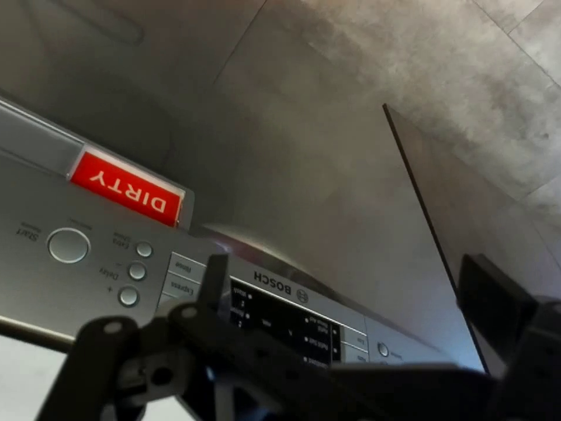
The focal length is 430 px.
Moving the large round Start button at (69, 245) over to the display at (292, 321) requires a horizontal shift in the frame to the right.
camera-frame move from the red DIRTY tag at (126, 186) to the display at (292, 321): 0.12 m right, 0.10 m down and 0.01 m forward
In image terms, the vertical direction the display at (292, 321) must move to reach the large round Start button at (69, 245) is up.
